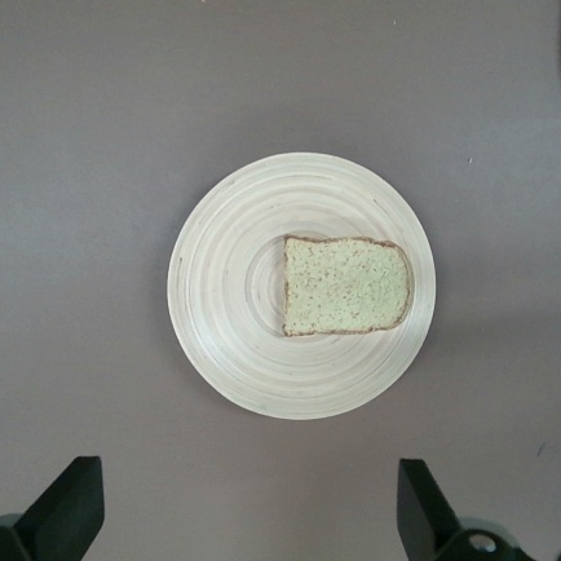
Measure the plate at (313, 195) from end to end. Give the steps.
True size ≈ 30.7 cm
Endpoints: (168, 285), (434, 285)
Size in the image = 434 - 168 = 266 px
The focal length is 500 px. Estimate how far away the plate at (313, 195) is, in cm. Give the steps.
Distance from the camera = focal length · true size / size in the image = 500 · 30.7 / 266 = 57.7 cm
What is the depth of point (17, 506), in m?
0.621
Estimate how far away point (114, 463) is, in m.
0.620
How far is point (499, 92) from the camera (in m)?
0.587
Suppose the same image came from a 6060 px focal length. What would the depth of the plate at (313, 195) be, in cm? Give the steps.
Distance from the camera = focal length · true size / size in the image = 6060 · 30.7 / 266 = 699.4 cm
